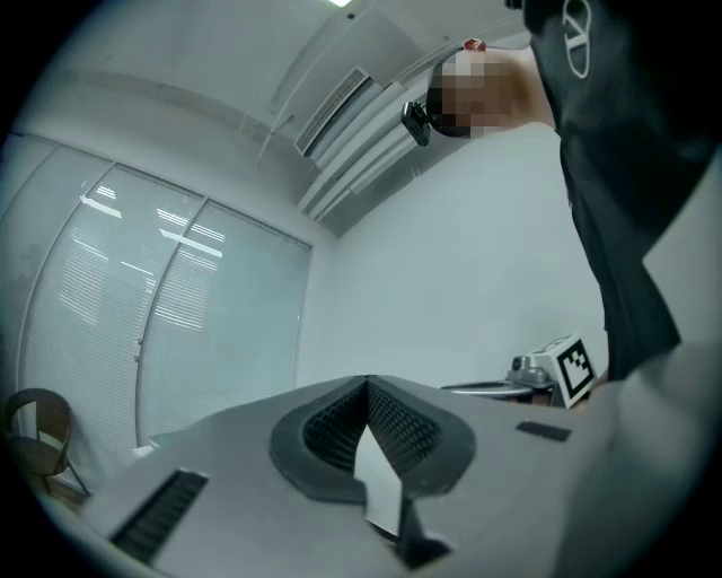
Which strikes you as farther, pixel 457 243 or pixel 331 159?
pixel 331 159

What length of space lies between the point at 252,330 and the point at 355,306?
0.81 meters

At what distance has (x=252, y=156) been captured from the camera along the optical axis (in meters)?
1.41

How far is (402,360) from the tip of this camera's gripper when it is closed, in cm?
91.5

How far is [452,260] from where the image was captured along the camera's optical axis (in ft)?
2.91

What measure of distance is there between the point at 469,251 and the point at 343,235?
4.531 feet

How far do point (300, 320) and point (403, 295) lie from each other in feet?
2.87

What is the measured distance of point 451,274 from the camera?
0.87 m

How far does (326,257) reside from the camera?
70.03 inches

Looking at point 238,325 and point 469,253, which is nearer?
point 469,253

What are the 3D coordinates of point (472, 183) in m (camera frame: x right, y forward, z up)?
(0.731, 0.904, 0.713)

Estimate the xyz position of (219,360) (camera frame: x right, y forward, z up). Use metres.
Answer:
(-0.939, 0.881, -0.464)

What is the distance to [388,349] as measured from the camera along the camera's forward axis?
1013mm

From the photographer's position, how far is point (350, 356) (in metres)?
1.22

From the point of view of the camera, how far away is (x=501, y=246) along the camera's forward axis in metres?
0.70

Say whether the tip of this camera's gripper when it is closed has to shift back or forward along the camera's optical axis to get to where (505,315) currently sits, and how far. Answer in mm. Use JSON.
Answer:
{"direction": "forward", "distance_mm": 508}

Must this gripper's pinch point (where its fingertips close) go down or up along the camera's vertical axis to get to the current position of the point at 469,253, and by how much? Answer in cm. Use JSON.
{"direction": "up", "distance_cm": 25.5}

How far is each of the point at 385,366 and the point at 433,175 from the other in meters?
1.48

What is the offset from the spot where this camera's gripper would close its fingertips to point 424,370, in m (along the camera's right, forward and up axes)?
(0.320, 0.702, -0.367)

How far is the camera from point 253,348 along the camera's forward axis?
3.502ft

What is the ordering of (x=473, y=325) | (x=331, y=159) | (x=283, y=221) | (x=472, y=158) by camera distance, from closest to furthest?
(x=473, y=325), (x=472, y=158), (x=331, y=159), (x=283, y=221)

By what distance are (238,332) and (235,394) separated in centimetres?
42.9

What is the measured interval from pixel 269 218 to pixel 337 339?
128.1cm

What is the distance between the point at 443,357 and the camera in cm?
76.7

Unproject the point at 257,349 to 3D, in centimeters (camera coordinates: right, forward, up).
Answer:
(-75.5, 108.6, -42.8)

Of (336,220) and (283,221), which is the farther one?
(336,220)

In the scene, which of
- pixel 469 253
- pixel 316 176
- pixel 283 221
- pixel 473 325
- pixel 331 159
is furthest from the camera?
pixel 316 176
